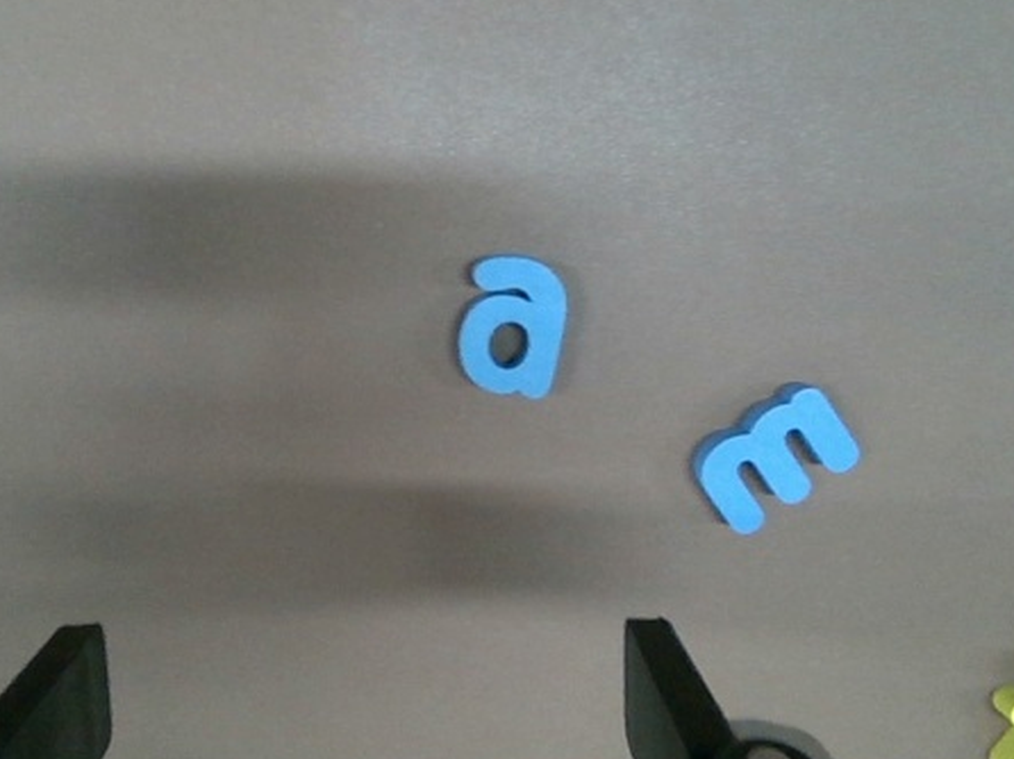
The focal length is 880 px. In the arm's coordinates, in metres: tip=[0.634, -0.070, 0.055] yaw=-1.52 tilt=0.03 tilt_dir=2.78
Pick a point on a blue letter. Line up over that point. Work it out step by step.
Blue letter: at (528, 298)
Spot straight below the gripper: (382, 518)
Offset right in the picture ≈ 0.036 m
Offset up in the picture ≈ 0.056 m
Picture right, in the arm's axes = (cos(yaw), sin(yaw)) = (cos(-1.52), sin(-1.52)) = (0.051, -0.999)
Picture up, in the arm's axes = (-sin(yaw), cos(yaw)) = (0.999, 0.051)
Move = offset right × picture right + offset up × picture up = 0.036 × (0.051, -0.999) + 0.056 × (0.999, 0.051) = (0.058, -0.033) m
Target = tip + move = (0.634, -0.070) + (0.058, -0.033) = (0.692, -0.103) m
Distance to move = √(0.058² + (-0.033)²) = 0.067 m
Lined up to begin with (within 0.02 m)? 0.067 ≥ 0.02, so no
